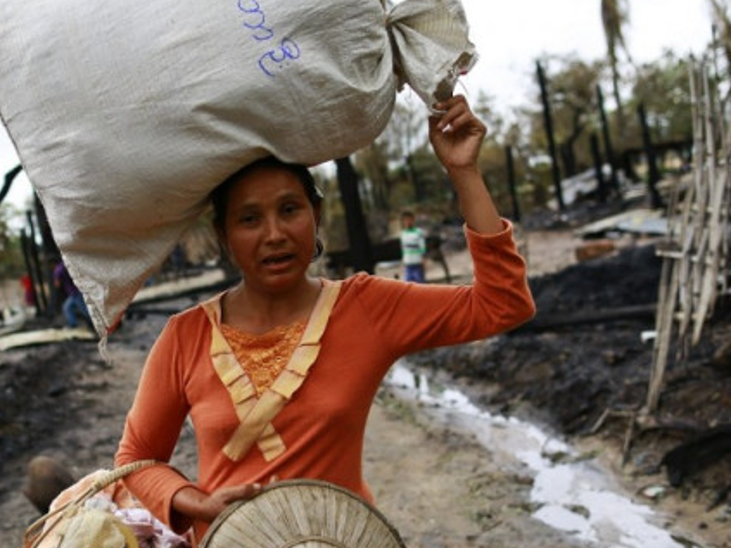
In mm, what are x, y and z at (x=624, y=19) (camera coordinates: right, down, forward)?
(8519, -8416, 28592)

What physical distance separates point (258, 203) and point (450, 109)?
0.43 meters

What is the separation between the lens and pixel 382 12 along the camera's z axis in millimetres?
1647

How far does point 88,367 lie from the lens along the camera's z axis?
11.1 m

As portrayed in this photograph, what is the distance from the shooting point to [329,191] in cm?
2518

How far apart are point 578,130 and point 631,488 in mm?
25486

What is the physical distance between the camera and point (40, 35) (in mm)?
1479

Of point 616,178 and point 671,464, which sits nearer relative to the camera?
point 671,464

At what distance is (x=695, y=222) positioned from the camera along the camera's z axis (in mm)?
5584

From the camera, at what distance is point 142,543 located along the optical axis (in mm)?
1505

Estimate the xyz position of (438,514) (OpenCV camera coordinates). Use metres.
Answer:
(0.44, 1.48, 4.97)

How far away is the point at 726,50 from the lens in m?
25.5

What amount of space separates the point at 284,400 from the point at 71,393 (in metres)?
8.79

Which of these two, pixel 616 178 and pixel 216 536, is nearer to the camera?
pixel 216 536

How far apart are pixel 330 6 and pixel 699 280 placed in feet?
15.6

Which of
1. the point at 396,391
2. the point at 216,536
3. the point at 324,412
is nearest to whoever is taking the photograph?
the point at 216,536

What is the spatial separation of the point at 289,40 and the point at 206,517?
2.97 ft

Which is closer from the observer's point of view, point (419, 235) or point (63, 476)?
point (63, 476)

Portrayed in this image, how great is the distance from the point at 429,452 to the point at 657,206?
13.6m

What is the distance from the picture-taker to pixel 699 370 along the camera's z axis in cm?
611

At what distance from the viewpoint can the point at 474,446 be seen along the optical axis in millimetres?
6245

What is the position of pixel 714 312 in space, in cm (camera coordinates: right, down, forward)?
(260, 30, 639)

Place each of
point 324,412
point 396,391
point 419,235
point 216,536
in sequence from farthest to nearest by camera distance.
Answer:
point 419,235 > point 396,391 > point 324,412 > point 216,536
